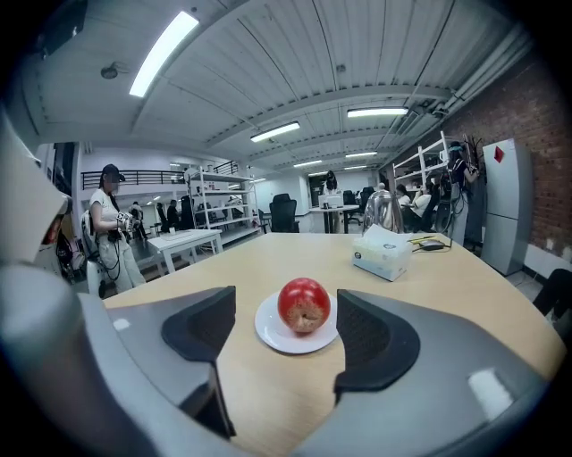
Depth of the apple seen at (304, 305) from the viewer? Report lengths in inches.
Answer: 5.9 in.
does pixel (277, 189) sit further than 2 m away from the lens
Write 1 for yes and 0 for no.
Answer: 1
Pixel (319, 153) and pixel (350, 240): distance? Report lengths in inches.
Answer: 195.6 in.
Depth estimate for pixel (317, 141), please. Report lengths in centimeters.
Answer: 365.7 cm.
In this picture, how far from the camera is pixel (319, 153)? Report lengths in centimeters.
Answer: 461.6 cm.
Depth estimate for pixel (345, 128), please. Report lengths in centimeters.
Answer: 308.8 cm.
